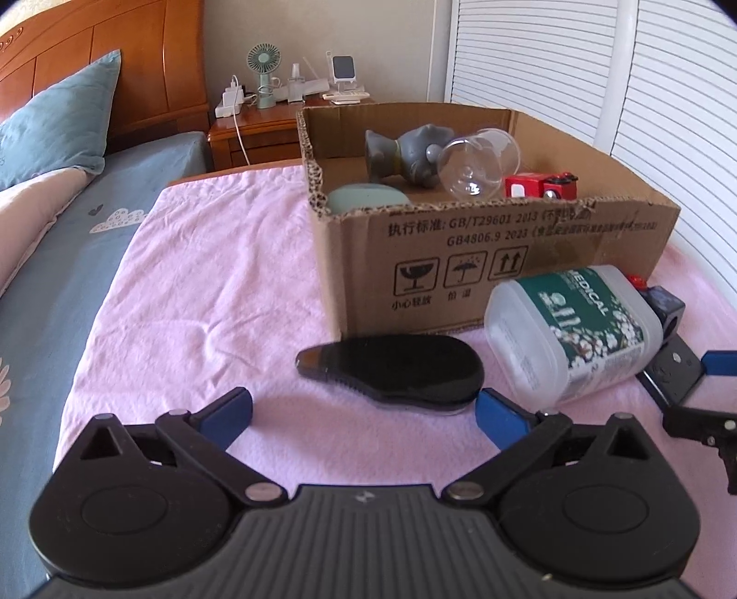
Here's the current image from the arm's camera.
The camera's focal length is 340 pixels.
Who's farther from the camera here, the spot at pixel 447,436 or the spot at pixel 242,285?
spot at pixel 242,285
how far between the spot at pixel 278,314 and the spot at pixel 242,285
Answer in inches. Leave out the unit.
1.5
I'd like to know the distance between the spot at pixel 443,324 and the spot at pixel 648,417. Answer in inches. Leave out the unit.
5.3
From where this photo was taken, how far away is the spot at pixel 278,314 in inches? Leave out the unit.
7.5
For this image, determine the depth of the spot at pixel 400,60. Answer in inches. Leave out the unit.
39.5
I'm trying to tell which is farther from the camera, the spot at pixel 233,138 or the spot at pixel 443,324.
spot at pixel 233,138
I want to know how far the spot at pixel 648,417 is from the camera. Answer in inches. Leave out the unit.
5.4
